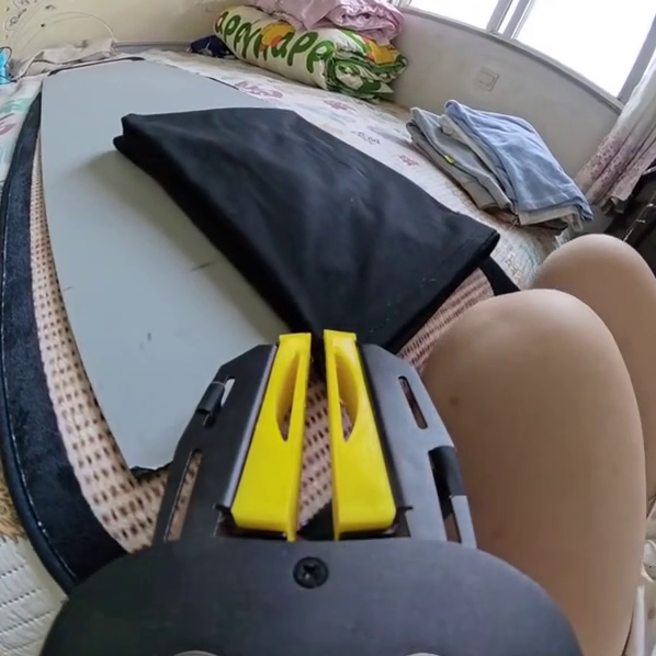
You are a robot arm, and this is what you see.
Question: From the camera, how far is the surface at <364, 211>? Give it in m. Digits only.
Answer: 0.305

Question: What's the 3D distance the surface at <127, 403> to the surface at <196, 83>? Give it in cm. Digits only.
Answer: 84.3

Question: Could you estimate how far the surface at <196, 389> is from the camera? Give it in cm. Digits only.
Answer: 15.8

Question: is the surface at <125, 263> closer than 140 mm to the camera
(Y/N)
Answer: N.

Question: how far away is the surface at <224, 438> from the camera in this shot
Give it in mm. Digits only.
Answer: 76

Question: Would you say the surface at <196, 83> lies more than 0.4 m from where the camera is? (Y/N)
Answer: Y.

